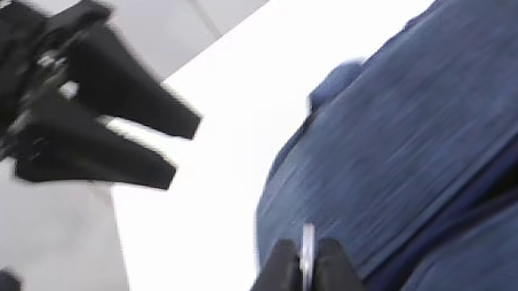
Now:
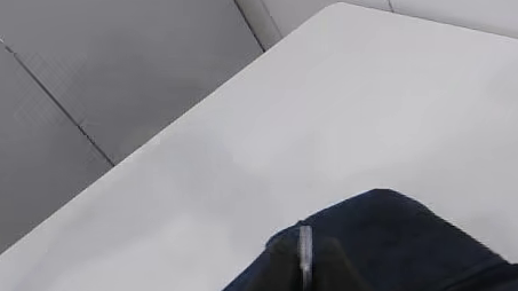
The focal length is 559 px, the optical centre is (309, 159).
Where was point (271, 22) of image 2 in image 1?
out of view
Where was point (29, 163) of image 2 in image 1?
[142, 30]
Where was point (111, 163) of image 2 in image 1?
[218, 36]
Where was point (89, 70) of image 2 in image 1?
out of view
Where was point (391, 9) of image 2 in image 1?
out of view
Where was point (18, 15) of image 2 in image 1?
out of view
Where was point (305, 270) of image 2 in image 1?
on the gripper
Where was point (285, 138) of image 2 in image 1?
out of view
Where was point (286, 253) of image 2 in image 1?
on the gripper
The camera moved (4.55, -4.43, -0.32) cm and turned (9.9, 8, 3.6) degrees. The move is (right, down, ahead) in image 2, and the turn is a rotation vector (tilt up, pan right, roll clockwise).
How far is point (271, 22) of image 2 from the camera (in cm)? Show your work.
In image 1: out of view, so can't triangulate
Depth ≈ 108.4 cm
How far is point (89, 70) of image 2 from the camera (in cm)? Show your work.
In image 1: out of view, so can't triangulate
Depth ≈ 105.4 cm
